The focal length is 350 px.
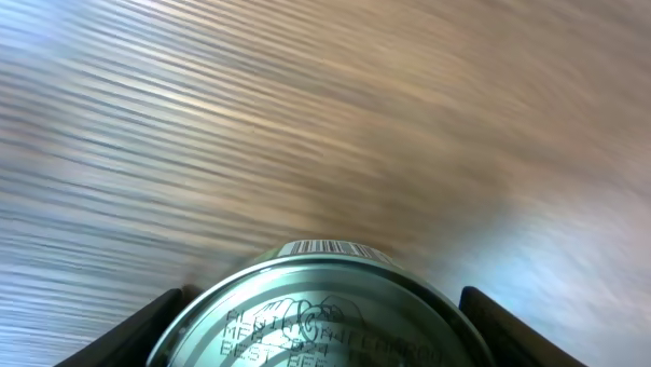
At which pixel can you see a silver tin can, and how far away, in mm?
[322,324], 73 mm

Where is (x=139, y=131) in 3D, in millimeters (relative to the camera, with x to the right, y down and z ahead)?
(-52, -15, 97)

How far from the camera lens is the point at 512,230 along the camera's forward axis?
12.5 centimetres

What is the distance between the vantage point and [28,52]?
0.297 feet

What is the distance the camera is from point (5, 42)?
89mm

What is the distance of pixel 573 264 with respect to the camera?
131mm

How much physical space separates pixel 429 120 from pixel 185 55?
0.256 ft

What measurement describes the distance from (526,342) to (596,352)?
0.341 ft

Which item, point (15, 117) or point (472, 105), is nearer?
point (15, 117)

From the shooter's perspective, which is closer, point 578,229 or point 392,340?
point 392,340

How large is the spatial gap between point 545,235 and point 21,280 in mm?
166

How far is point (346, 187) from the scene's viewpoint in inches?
4.35

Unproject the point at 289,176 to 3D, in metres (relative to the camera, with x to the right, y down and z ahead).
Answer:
(-0.011, -0.002, 0.106)

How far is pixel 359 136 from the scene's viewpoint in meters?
0.111

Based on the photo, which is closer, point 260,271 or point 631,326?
point 260,271

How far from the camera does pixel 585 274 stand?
133 millimetres

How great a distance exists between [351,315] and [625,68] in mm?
146

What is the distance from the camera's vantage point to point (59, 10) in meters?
0.092
